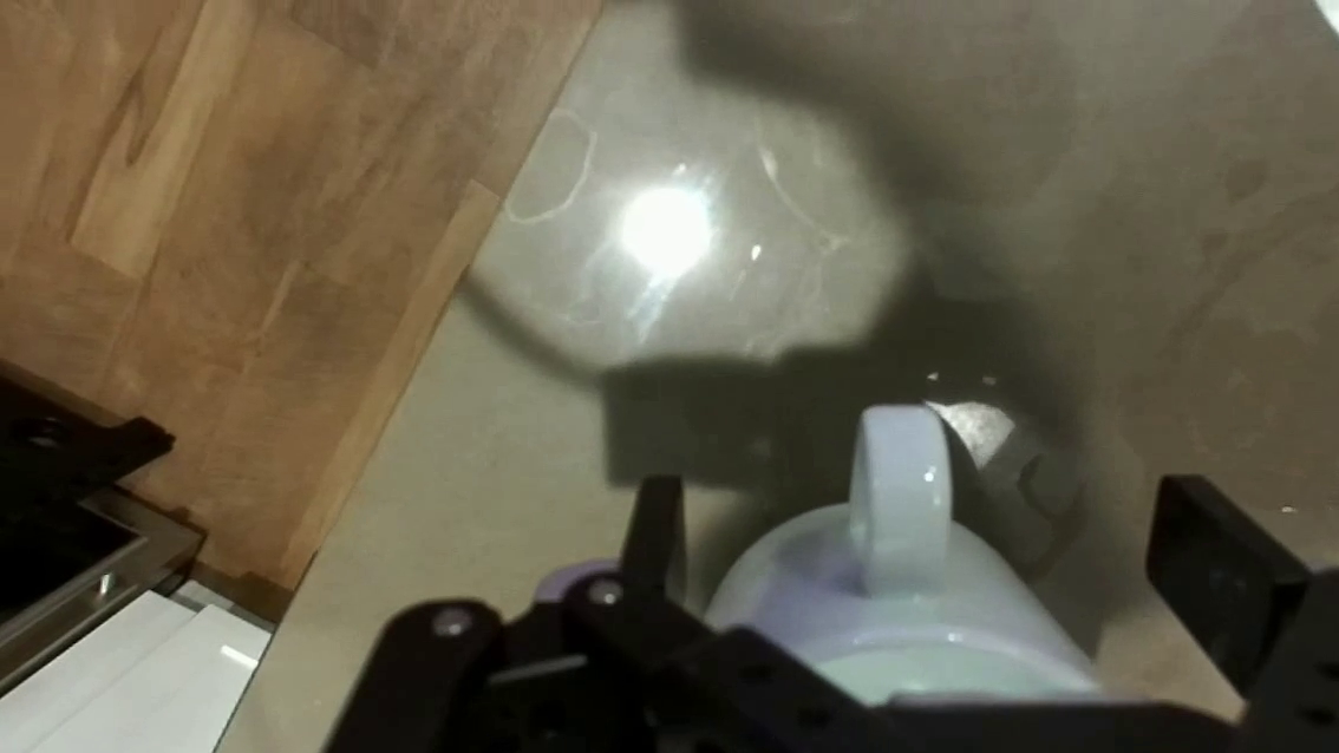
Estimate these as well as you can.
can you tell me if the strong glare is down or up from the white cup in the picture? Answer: up
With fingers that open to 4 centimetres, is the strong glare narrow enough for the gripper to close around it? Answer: yep
